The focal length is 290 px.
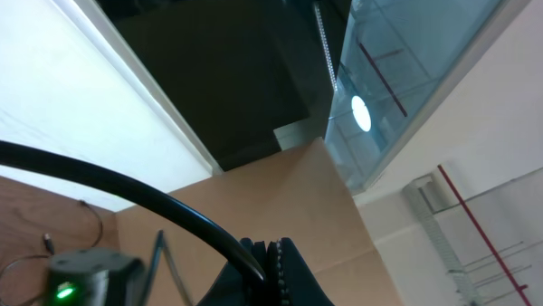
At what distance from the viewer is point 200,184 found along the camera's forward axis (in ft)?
3.391

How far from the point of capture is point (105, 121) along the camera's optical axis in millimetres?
586

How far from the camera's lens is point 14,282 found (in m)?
0.557

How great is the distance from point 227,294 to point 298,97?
0.869 metres

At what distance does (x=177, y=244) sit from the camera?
0.958m

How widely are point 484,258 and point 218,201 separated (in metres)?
3.171

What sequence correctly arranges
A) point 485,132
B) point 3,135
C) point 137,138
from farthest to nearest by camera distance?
point 485,132 > point 137,138 > point 3,135

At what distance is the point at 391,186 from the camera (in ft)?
9.837

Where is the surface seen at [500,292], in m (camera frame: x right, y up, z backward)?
(2.280, -1.396, -2.963)

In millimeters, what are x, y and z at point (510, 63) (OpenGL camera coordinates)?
(899, 335, -1106)

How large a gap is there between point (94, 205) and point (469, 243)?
3.480m

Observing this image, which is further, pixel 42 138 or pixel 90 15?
pixel 42 138

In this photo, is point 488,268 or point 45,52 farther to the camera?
point 488,268

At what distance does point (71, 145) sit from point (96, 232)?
37.3 cm

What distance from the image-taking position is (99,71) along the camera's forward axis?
0.476 meters

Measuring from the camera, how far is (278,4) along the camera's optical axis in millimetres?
566

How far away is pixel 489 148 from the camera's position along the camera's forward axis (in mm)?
2351

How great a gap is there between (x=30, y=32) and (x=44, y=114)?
0.583 feet

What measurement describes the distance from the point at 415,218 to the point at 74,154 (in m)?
3.813

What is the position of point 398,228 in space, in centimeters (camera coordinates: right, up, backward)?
(154.9, -92.1, -361.1)

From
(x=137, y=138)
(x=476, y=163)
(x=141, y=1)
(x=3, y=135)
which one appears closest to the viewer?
(x=141, y=1)

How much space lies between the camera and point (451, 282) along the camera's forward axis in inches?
132.54

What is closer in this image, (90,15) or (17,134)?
(90,15)
